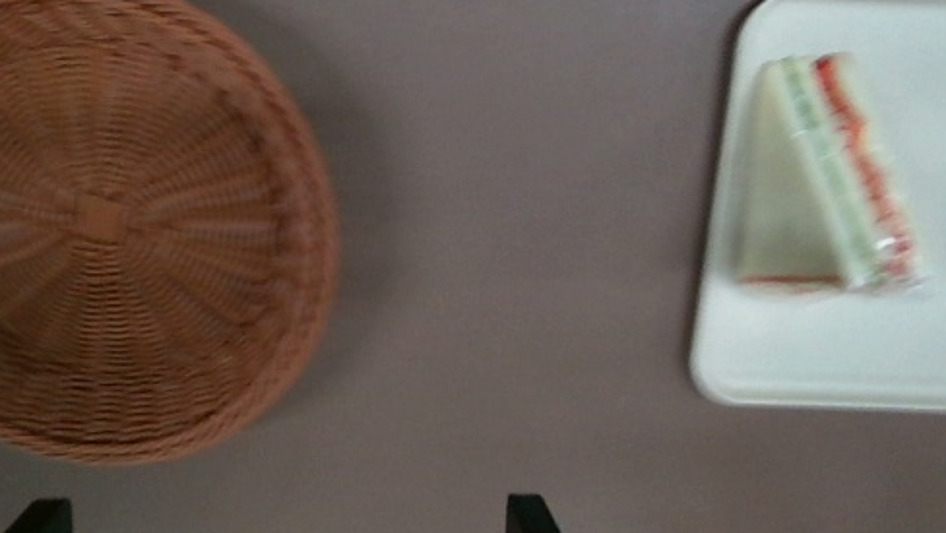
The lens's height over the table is 46.5 cm.
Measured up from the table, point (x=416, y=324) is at 0.0 cm.
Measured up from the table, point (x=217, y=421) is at 5.1 cm.
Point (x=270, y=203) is 1.6 cm above the table.
